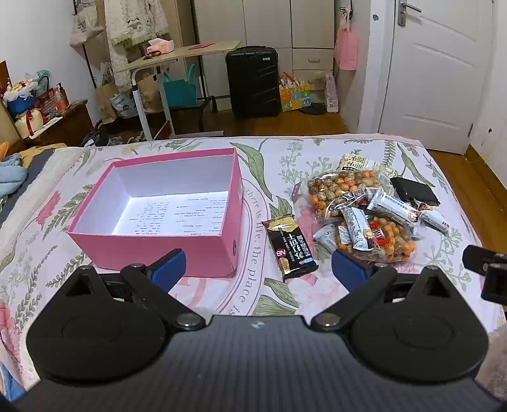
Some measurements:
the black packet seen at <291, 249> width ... 5.5 cm
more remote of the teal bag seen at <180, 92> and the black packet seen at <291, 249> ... the teal bag
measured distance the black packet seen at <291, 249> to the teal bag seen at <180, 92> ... 151.6 cm
